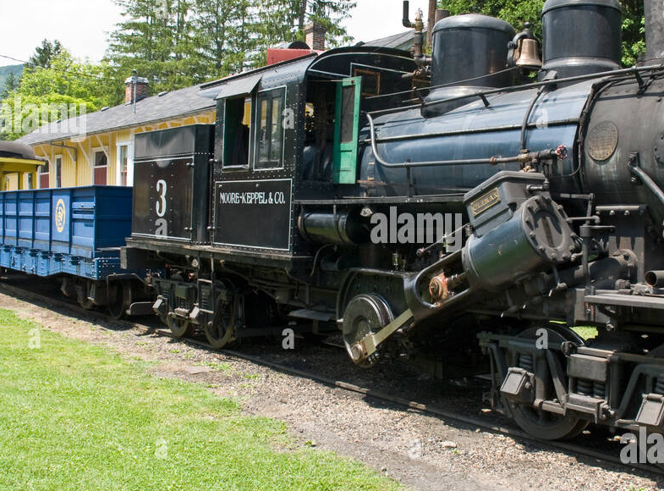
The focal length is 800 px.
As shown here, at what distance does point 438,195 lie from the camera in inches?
278

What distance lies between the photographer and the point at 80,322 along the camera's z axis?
45.4 feet

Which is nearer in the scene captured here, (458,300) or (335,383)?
(458,300)

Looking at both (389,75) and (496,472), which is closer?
(496,472)

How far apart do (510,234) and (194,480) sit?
2898 mm

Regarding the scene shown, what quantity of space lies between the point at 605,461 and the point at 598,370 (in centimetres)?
83

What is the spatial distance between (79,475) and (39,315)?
9.60m

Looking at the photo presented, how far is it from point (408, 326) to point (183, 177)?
490 centimetres

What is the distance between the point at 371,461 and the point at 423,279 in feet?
5.76

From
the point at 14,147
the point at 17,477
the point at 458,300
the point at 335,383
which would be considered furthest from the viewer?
the point at 14,147

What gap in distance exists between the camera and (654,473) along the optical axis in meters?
5.75

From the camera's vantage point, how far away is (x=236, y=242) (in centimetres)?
997

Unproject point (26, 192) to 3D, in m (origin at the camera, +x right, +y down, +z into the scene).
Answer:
(-6.07, -1.05, 16.74)

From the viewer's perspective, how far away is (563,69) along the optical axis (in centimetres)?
722

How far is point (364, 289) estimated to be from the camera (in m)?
8.44

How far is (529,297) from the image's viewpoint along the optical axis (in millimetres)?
6359

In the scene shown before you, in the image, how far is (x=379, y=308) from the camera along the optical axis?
7.96m

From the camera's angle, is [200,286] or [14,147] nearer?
[200,286]

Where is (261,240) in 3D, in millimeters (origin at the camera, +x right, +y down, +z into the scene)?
(-807, -51, 9449)

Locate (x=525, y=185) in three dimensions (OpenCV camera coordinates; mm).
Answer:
(1533, -473, 6194)

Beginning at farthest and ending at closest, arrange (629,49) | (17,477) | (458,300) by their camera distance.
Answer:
(629,49) → (458,300) → (17,477)

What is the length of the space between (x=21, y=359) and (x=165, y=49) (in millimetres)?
37253

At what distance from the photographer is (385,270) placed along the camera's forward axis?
819cm
